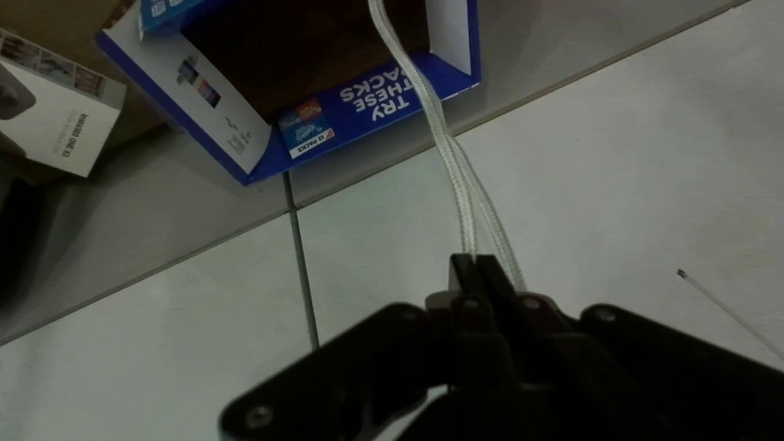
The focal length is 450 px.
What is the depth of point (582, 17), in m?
0.480
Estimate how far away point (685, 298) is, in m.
0.290
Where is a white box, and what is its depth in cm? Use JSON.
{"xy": [67, 122], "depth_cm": 51.0}
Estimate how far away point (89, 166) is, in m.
0.555
